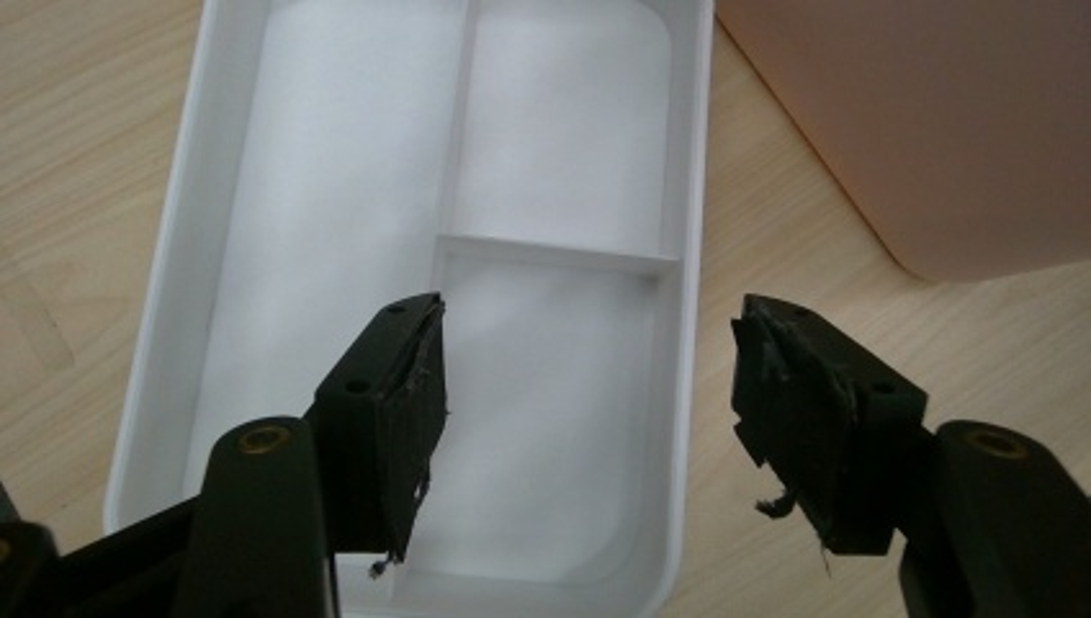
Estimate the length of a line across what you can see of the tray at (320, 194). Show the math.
Actual size ≈ 15.6 cm
Opposite edges: (149, 285), (696, 319)
Size in the image = √((696 − 149)² + (319 − 285)²) = 548 px
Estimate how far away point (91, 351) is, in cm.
18.1
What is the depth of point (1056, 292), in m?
0.199
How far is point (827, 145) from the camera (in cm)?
19.0
